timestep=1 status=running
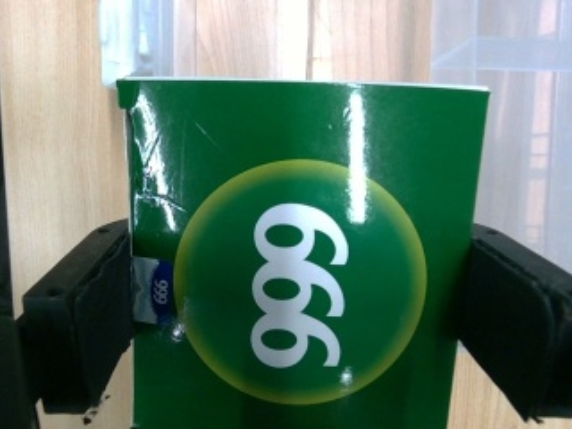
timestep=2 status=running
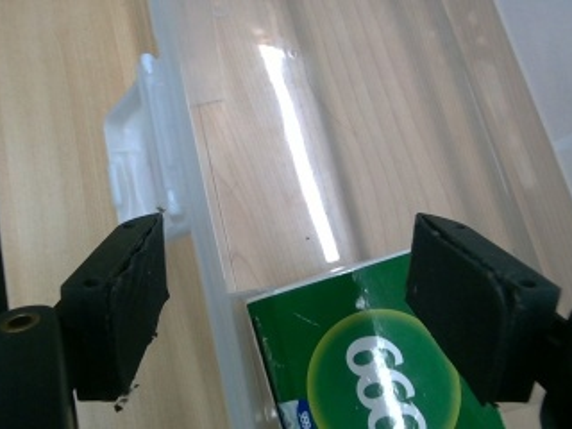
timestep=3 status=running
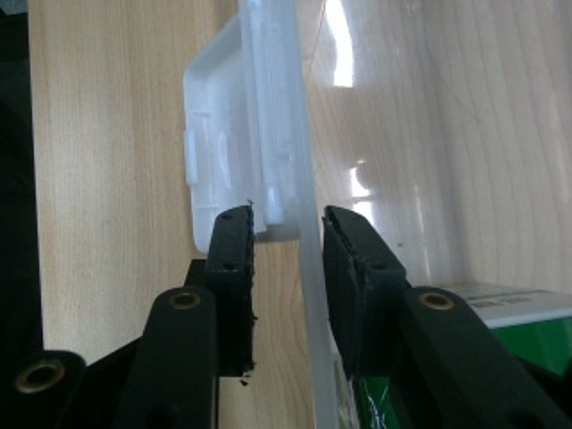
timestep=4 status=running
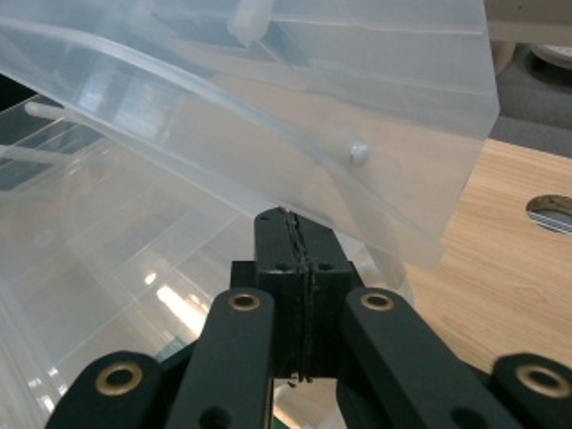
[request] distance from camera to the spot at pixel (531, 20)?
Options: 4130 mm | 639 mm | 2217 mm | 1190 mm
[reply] 1190 mm
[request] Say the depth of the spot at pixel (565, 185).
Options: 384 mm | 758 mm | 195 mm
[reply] 384 mm
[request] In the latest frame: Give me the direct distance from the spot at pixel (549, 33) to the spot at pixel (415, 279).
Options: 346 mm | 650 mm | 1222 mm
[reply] 1222 mm
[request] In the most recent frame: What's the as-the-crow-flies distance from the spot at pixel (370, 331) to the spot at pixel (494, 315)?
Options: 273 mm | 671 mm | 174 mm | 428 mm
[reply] 273 mm
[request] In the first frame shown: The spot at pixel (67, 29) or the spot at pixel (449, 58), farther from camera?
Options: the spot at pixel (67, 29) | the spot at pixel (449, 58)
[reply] the spot at pixel (449, 58)
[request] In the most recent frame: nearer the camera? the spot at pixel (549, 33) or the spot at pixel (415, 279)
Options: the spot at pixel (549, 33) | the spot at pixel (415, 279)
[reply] the spot at pixel (415, 279)
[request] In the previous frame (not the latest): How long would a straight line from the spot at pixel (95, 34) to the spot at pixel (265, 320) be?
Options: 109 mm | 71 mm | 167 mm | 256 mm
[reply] 167 mm
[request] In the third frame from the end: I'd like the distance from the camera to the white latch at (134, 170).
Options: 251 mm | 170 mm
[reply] 170 mm
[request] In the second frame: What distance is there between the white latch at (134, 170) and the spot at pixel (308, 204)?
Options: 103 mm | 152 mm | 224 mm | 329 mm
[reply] 103 mm
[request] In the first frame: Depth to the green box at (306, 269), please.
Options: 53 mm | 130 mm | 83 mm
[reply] 83 mm
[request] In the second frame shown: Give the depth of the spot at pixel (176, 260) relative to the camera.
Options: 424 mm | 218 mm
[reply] 218 mm
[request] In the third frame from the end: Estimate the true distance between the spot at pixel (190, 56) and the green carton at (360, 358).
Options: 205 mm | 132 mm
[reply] 205 mm
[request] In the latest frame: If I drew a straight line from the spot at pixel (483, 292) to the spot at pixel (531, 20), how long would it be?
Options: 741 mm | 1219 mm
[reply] 1219 mm
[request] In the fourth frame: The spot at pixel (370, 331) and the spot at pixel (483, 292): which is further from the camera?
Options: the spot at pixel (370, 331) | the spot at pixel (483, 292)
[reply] the spot at pixel (483, 292)
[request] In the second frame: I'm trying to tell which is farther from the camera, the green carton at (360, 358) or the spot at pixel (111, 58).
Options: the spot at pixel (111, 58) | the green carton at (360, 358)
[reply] the spot at pixel (111, 58)
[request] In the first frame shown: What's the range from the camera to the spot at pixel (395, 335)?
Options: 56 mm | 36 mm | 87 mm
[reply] 87 mm
